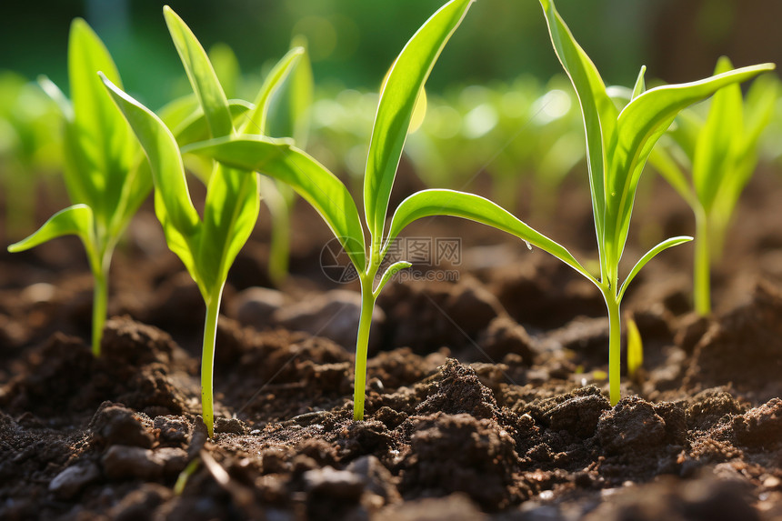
Prompt: What is the depth value of the young sprout @ x=221, y=181?
[1] 36.3 cm
[2] 23.2 cm
Response: 2

Prompt: depth of the green leaf @ x=474, y=214
[1] 12.0 cm
[2] 22.3 cm
[3] 41.4 cm
Response: 2

Prompt: How far is the green stem @ x=208, y=362 from me, looking through this camera?
[1] 11.6 cm
[2] 23.9 cm
[3] 49.2 cm
Response: 2

Prompt: i need the depth for the surface at x=781, y=422
[1] 22.8 cm
[2] 31.9 cm
Response: 1

Prompt: From the camera's point of view, is the surface at x=57, y=384 more than 14 cm away?
[1] No
[2] Yes
Response: 2

Prompt: Find the real distance, not the image one, between the green stem @ x=208, y=362 and the surface at x=760, y=309.
[1] 6.1 cm
[2] 19.6 cm
[3] 11.0 cm
Response: 2

Prompt: Estimate the camera's range to the surface at x=776, y=353.
[1] 29.1 cm
[2] 56.4 cm
Response: 1

